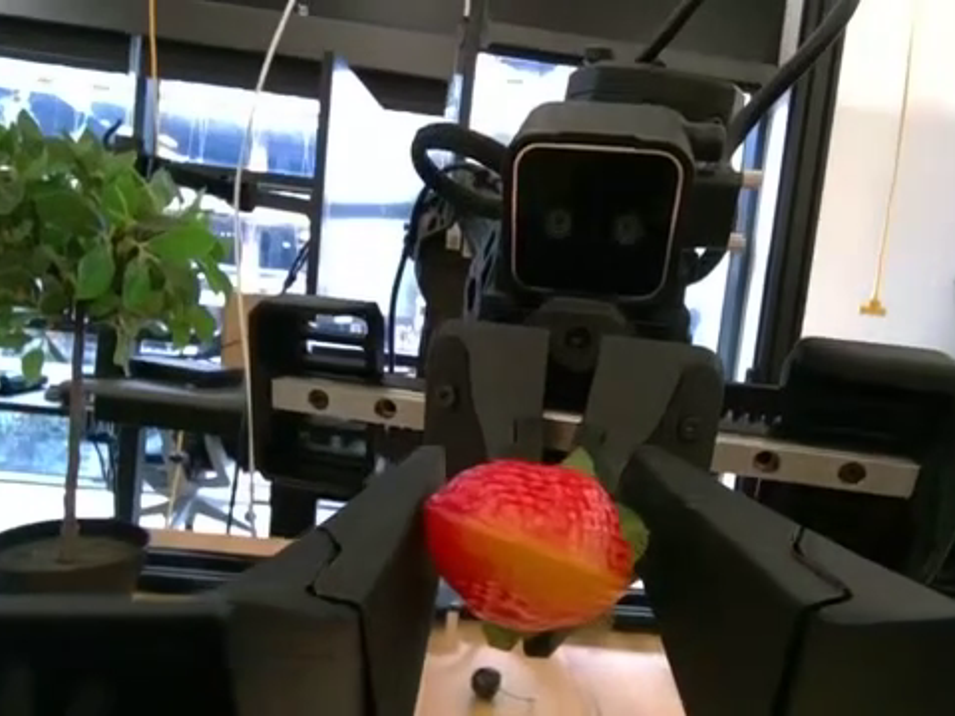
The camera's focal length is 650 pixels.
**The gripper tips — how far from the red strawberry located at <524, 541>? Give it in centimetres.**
3.4

